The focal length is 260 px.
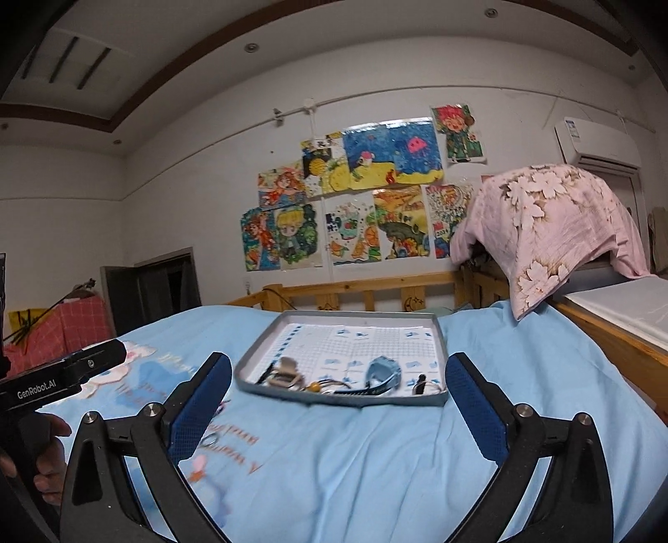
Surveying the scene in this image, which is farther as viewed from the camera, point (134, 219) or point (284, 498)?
point (134, 219)

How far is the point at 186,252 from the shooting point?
64.48 inches

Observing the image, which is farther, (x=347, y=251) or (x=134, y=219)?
(x=134, y=219)

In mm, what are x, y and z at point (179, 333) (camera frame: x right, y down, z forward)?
(-365, 120, 511)

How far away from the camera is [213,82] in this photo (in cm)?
129.2

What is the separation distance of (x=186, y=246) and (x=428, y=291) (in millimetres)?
1617

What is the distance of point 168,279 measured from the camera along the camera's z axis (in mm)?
1823

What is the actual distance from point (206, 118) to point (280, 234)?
3.790 feet

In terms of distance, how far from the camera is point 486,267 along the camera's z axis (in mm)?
900

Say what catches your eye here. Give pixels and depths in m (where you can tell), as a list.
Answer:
- pink floral cloth (543, 226): 0.401 m
- tray (342, 397): 0.325 m
- wooden ledge (618, 347)
- wooden bed rail (368, 293): 1.271 m

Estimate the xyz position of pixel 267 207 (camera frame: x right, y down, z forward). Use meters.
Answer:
(-0.396, -0.431, 1.404)

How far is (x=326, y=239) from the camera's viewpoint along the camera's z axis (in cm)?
133.5

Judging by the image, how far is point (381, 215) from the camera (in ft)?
4.079

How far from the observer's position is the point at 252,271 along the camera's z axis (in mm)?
1489

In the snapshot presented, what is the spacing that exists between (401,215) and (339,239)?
0.341m

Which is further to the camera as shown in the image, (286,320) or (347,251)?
(347,251)

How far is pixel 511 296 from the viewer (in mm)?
425

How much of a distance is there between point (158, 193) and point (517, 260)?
232.6cm
